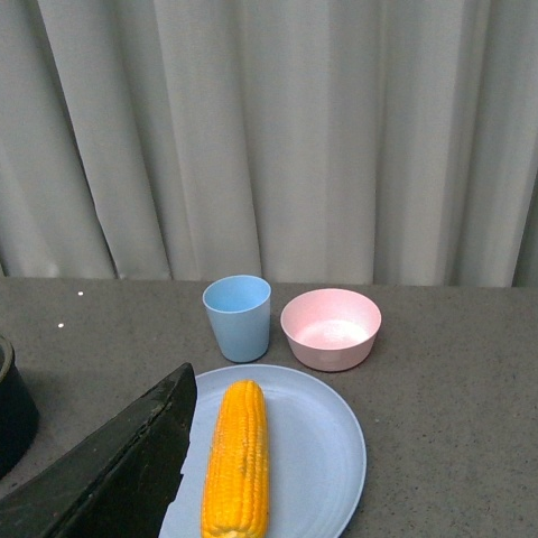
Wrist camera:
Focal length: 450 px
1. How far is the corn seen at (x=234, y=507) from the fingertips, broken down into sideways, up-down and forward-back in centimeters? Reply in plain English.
Your fingertips get to the corn if you move the hand 7.9 cm left, 23.4 cm down and 11.6 cm forward.
